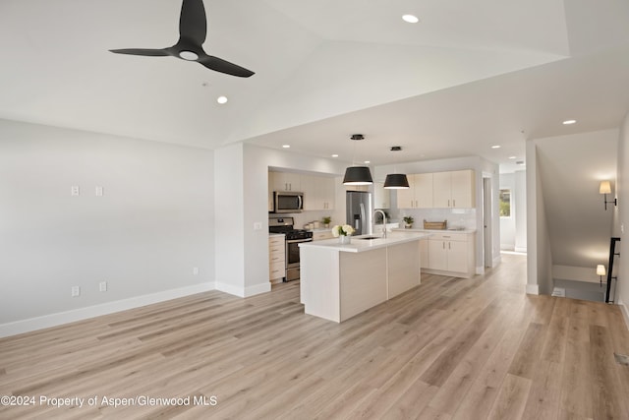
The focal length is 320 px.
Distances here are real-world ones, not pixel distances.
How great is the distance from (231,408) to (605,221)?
23.7 feet

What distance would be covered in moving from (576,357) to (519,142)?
3468mm

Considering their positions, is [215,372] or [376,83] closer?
[215,372]

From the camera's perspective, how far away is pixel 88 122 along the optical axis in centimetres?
402

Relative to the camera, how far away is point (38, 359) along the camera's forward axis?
3.15m

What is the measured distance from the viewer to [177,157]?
5.25 m

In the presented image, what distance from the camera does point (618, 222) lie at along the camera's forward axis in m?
4.81

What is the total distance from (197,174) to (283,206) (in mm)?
1821

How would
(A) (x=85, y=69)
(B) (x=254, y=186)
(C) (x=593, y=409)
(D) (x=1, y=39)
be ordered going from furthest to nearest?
(B) (x=254, y=186)
(A) (x=85, y=69)
(D) (x=1, y=39)
(C) (x=593, y=409)

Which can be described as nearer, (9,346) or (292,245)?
(9,346)

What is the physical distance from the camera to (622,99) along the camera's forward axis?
323cm

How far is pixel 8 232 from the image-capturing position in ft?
12.2

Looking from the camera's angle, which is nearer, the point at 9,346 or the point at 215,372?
the point at 215,372

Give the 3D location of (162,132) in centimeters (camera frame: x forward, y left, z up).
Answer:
(462, 218, 112)

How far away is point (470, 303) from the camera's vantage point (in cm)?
471

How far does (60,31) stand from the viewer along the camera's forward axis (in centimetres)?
289

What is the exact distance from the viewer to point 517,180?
9.64 metres

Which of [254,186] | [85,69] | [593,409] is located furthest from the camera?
[254,186]

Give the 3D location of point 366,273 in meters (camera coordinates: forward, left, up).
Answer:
(4.47, -0.72, -0.89)

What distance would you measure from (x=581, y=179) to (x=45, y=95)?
7.75 meters

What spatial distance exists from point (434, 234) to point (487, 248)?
1714 millimetres

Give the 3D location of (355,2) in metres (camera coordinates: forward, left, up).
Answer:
(2.67, -0.34, 1.72)

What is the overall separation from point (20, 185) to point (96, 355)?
2263 millimetres
